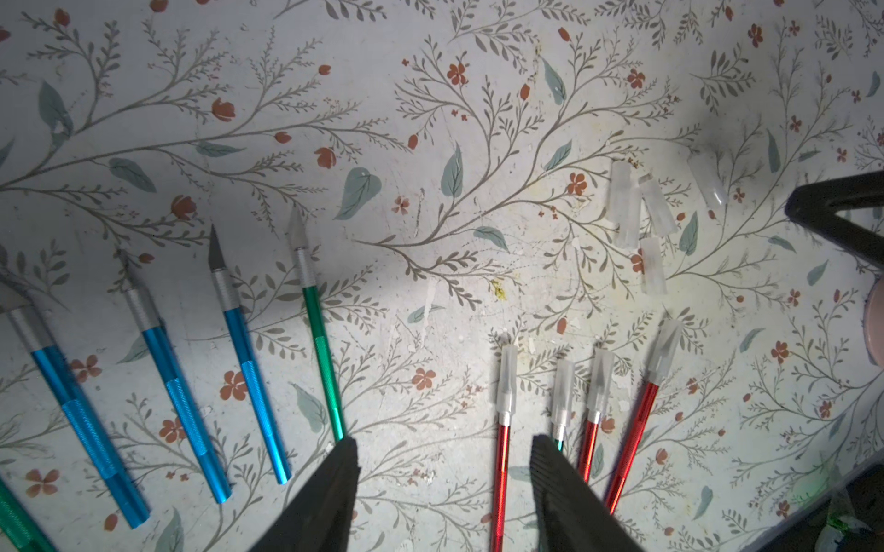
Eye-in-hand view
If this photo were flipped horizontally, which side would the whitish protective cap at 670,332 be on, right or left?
Left
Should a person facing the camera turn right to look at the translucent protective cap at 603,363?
No
